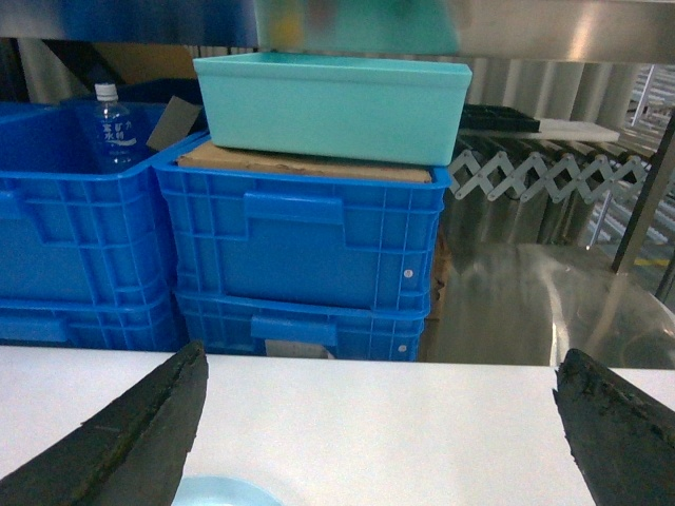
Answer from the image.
[request] How far do I shift left or right to line up with the teal tub at (306, 104) (centimeters)? Number only. Positive means left.
[reply] +5.8
[request] Along the approach vector, what's the offset from the TCP to the teal tub at (306, 104) (centimeters)? Number only.
[reply] 42.7
